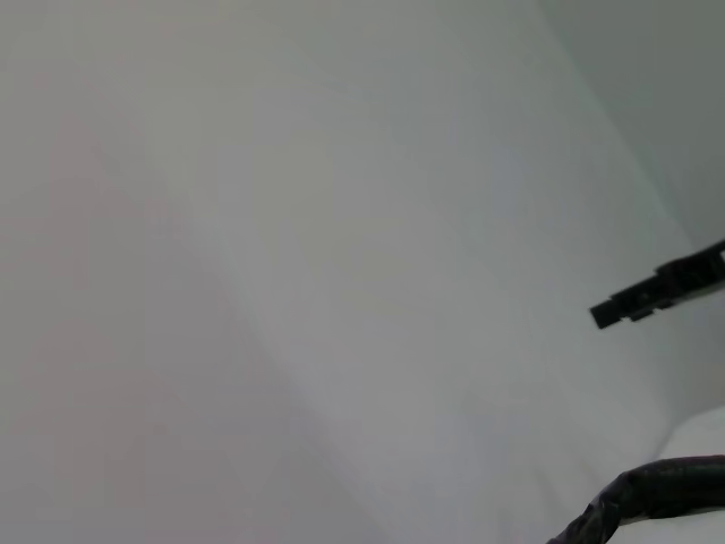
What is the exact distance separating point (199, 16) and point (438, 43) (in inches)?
9.02

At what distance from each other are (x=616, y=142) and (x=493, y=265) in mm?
261

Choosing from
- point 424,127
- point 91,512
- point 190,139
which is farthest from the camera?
point 424,127

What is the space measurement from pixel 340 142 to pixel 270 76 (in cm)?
7.1

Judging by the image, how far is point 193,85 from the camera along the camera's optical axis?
48.2 centimetres

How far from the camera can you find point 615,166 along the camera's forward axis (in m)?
0.713

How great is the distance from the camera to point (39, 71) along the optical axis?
0.427 metres

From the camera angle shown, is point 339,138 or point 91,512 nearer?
point 91,512

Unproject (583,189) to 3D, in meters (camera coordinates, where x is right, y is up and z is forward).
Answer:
(0.222, 0.083, 0.672)

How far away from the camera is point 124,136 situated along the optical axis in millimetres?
442

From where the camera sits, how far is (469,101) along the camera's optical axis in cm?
62.9

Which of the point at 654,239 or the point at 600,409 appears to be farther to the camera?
the point at 654,239

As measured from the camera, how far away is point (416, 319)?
508mm

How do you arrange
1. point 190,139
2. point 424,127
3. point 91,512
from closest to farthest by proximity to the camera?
point 91,512
point 190,139
point 424,127

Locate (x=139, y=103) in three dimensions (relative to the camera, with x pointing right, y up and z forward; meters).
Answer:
(-0.141, 0.112, 0.456)

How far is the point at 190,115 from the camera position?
0.473m

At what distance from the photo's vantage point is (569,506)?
20.28 inches

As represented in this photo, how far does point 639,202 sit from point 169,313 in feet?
1.676

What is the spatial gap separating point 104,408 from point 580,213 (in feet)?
1.526

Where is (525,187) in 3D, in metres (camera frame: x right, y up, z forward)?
(0.154, 0.079, 0.628)

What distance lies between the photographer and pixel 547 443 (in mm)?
523

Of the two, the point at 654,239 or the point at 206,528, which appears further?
the point at 654,239

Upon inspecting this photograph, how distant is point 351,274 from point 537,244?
20.3 centimetres
